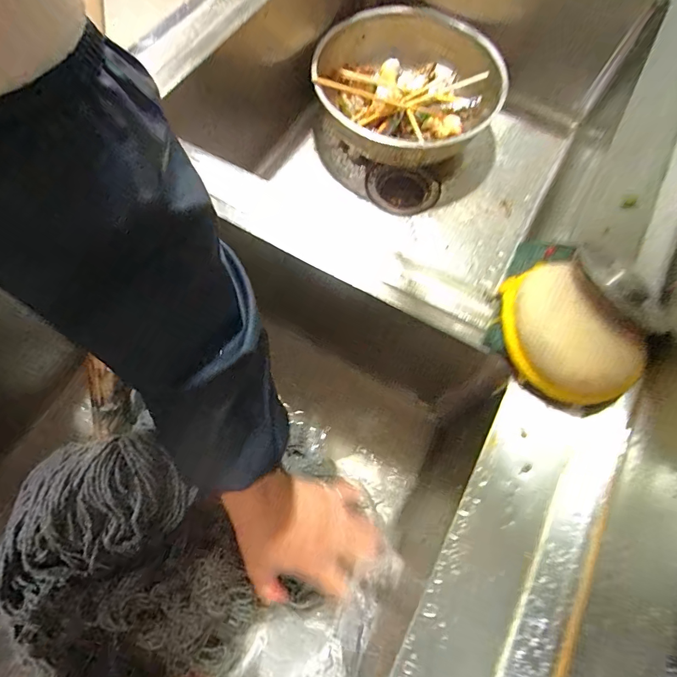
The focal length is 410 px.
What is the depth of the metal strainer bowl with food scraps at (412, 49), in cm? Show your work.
Opposite edges: (312, 81), (509, 81)
Actual span ≈ 30.5 cm
Span in the image = 509 − 312 = 197 px
Depth = focal length × actual span / span in the image = 410 × 30.5 / 197 = 63.5 cm
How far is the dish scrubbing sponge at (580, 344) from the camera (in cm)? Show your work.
Opposite edges: (502, 336), (645, 336)
Actual span ≈ 10.1 cm
Span in the image = 645 − 502 = 143 px
Depth = focal length × actual span / span in the image = 410 × 10.1 / 143 = 29.0 cm
